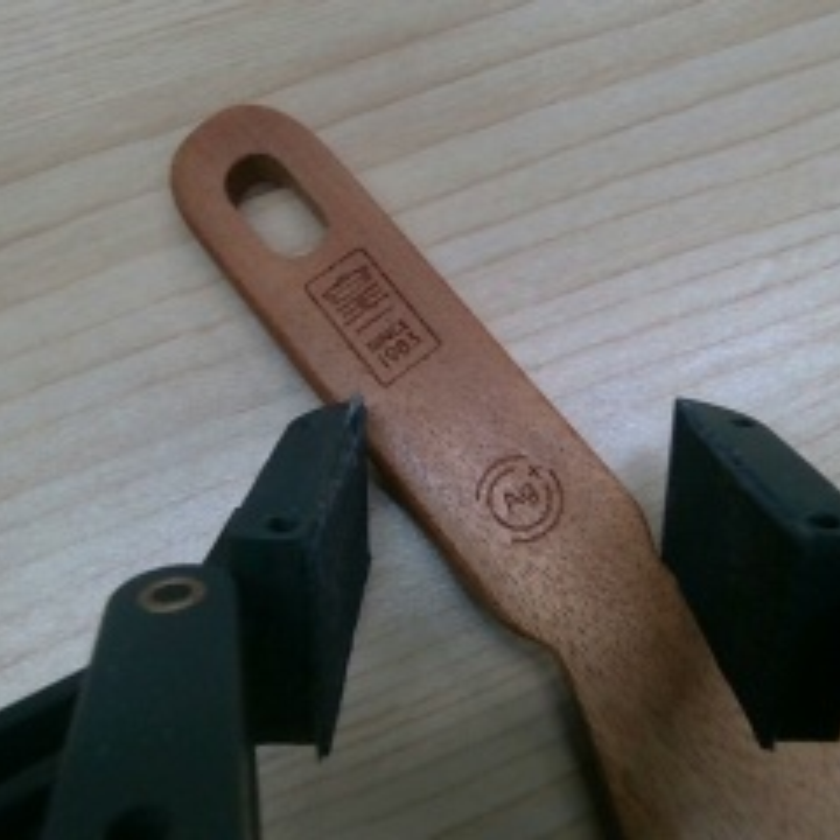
(1) Not the length, the width: how wide is the round stamp at 523,495?
Solution: Approximately 1.1 cm
(2) Looking at this photo, what's the depth of the wooden spatula at 470,474?
Solution: Approximately 10.5 cm
(3) What's the depth to the round stamp at 523,495?
Solution: Approximately 10.4 cm
(4) Work out how far the round stamp at 523,495 is from the wooden spatula at 470,474.
Solution: Approximately 0.8 cm
